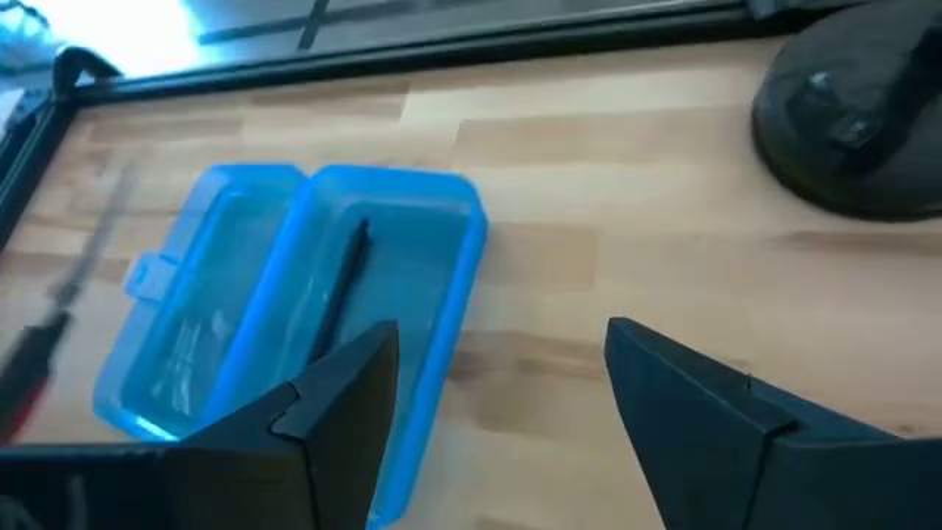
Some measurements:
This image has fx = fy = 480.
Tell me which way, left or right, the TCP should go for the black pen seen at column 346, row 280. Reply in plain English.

Relative to the gripper, the black pen seen at column 346, row 280 is on the left.

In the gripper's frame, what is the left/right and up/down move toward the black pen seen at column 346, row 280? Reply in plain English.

The alignment correction needed for the black pen seen at column 346, row 280 in the gripper frame is 0.097 m left and 0.075 m down.

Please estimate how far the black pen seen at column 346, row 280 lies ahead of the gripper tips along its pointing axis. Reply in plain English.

The fingertips would draw even with the black pen seen at column 346, row 280 after a forward move of 0.218 m.

